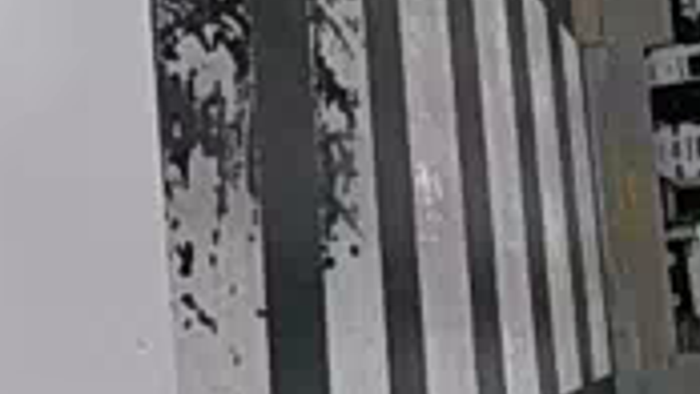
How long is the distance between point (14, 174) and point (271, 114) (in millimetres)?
1847

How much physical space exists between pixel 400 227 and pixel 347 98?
50.5 centimetres

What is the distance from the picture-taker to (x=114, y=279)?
1.648ft

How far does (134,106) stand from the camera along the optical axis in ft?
1.76

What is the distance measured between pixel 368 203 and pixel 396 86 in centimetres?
52.9

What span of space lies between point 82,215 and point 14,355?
0.09 meters

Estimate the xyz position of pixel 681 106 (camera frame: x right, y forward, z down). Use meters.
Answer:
(3.012, 8.862, -0.844)

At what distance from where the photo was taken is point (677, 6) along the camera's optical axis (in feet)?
28.23

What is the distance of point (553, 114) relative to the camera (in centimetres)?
534.3

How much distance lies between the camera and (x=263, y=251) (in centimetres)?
215.1

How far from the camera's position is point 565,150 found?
5536 mm

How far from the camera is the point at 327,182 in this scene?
253.0 cm

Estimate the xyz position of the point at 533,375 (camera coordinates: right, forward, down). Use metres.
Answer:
(0.828, 4.321, 0.842)

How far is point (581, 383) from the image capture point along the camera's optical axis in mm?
5194

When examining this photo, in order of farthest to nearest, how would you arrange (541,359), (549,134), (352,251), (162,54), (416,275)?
(549,134) → (541,359) → (416,275) → (352,251) → (162,54)

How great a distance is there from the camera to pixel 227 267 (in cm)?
199.9

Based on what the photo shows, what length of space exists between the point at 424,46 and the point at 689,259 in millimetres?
5799

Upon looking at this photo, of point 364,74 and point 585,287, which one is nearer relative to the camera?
point 364,74

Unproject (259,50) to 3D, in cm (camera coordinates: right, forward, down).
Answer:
(-23.9, 224.7, -37.8)

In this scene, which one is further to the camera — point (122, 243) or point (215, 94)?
point (215, 94)

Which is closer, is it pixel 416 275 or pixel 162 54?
pixel 162 54

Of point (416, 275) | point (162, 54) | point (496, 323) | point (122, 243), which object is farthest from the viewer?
point (496, 323)

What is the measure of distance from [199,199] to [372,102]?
1089mm
